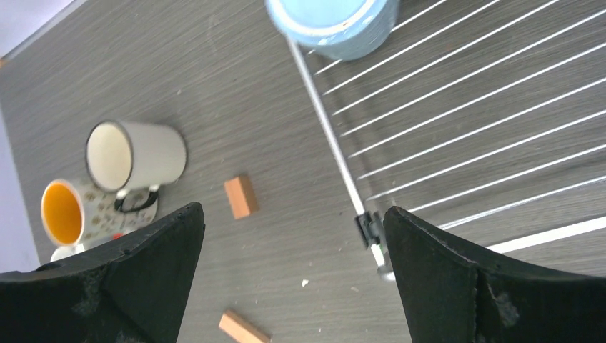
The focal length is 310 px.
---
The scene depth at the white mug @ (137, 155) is 14.5 inches.
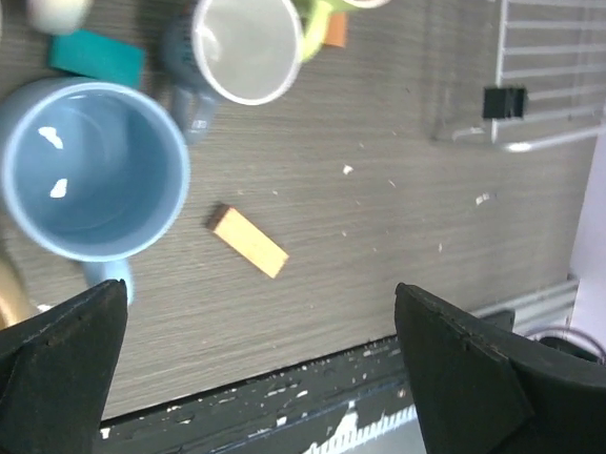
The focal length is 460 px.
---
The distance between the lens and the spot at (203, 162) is 13.5 inches.
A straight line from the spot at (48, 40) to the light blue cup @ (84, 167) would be 3.1 inches long.
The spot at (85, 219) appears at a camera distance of 11.4 inches.
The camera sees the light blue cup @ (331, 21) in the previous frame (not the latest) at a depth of 8.9 inches.
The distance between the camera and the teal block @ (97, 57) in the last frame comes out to 10.3 inches.
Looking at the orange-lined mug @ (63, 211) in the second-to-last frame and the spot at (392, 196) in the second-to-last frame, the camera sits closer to the spot at (392, 196) in the second-to-last frame.
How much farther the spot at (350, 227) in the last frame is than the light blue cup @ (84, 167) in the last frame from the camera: 6.7 inches.
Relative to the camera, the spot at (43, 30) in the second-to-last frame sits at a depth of 22.1 inches.
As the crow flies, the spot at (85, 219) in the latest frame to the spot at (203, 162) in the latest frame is 3.8 inches.
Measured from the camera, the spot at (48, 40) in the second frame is 10.4 inches away.
